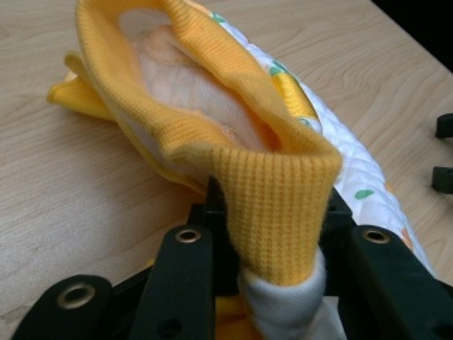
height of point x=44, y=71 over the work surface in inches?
0.0in
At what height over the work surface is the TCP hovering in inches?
2.8in
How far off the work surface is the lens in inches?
6.4in
